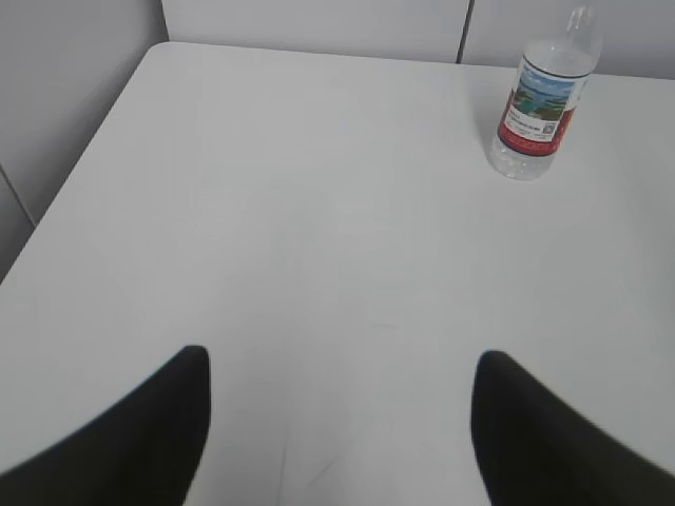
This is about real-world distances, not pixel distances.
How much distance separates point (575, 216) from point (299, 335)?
29.4cm

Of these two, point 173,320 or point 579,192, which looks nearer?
point 173,320

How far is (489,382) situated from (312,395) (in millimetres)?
274

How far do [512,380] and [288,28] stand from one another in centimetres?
69.3

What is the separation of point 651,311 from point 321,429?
11.26 inches

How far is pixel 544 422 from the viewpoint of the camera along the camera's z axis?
0.280ft

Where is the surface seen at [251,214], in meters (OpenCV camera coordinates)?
(-0.080, -0.020, 0.482)

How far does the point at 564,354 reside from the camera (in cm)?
39.5

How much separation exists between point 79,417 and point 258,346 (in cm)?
12.5

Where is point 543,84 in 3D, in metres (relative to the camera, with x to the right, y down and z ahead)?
(0.182, -0.134, 0.463)

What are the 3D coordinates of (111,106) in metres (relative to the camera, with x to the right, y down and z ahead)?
(-0.277, -0.158, 0.641)

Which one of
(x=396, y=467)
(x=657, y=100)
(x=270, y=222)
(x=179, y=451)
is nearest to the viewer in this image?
(x=179, y=451)

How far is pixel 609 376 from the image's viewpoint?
38.4cm

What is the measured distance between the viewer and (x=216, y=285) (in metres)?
0.424

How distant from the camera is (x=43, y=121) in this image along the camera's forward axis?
0.526 metres

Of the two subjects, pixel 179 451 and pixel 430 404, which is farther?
pixel 430 404

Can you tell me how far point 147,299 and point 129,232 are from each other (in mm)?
79

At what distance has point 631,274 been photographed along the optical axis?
453 mm

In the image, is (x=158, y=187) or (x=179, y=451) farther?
(x=158, y=187)

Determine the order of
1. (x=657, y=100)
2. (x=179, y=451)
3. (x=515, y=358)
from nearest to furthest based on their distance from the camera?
(x=179, y=451), (x=515, y=358), (x=657, y=100)

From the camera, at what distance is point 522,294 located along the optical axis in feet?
1.419

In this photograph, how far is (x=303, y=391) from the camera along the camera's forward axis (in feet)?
1.196

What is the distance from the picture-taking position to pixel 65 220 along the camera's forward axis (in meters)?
0.465
